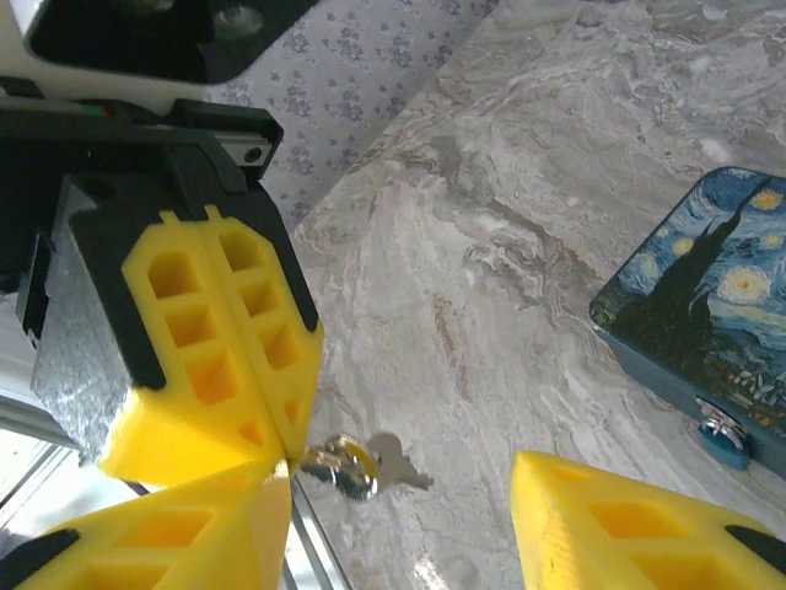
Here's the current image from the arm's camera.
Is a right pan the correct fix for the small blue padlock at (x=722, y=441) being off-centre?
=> Yes
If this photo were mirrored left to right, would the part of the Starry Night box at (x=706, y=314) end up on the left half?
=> Yes
